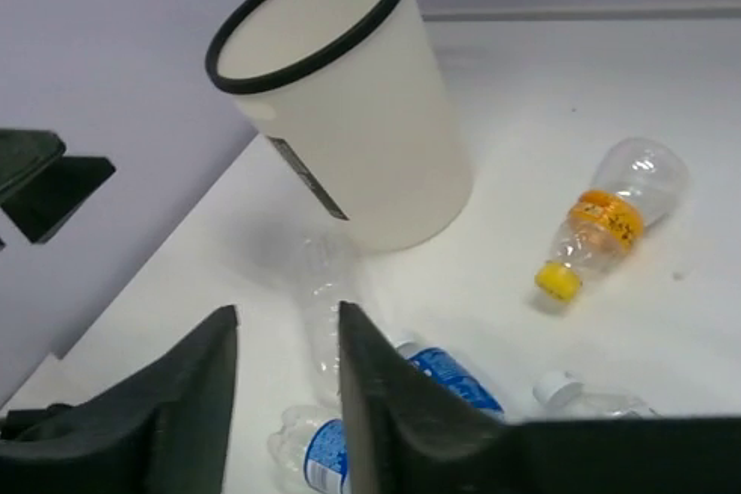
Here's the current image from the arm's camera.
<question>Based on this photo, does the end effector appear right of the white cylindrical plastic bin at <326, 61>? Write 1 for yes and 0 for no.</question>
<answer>0</answer>
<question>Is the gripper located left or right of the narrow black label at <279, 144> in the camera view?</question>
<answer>right</answer>
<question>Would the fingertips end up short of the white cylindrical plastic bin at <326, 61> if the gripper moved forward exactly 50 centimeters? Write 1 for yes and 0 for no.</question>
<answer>0</answer>
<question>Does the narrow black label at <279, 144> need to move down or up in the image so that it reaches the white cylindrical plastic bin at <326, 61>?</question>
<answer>up</answer>
